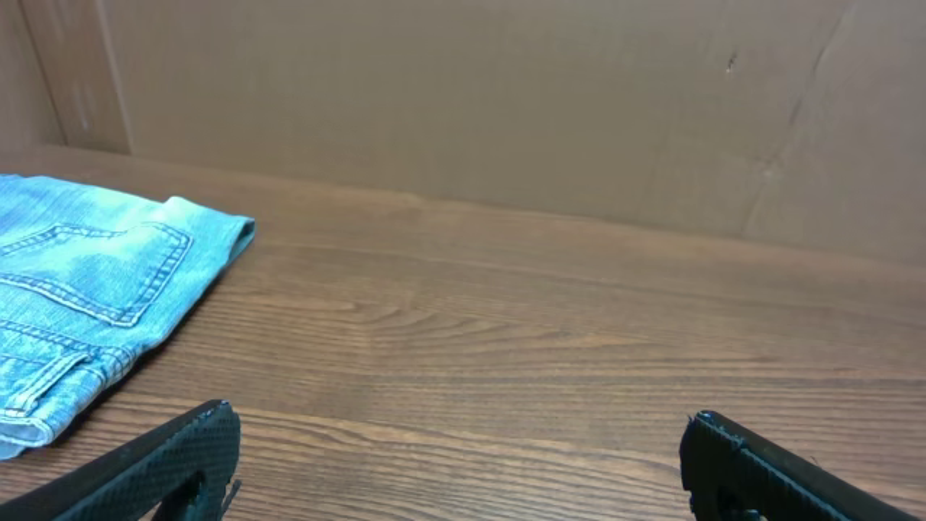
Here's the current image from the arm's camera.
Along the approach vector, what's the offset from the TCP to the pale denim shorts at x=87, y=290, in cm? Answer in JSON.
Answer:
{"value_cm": 20.6}
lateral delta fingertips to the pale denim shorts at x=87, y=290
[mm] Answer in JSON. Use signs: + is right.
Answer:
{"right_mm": -258}
